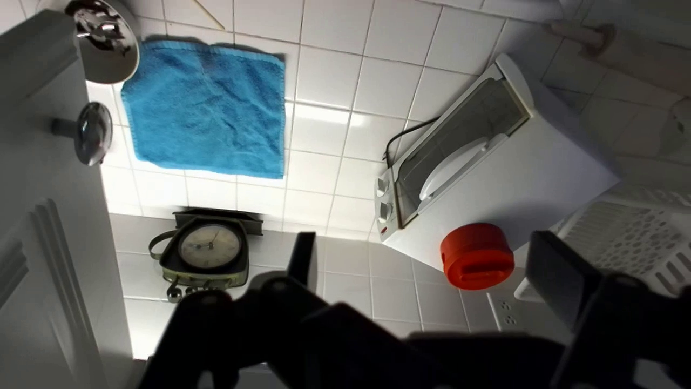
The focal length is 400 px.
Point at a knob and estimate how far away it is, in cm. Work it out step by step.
Location: (89, 130)
Endpoints: (78, 116), (99, 162)
Apparent size = sqrt((99 - 78)**2 + (162 - 116)**2) = 51 px
Physical size ~ 2.4 cm
Depth = focal length * physical size / apparent size = 400 * 2.4 / 51 = 18.8 cm
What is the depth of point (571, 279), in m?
0.129
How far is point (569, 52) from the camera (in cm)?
69.3
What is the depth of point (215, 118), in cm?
76.8
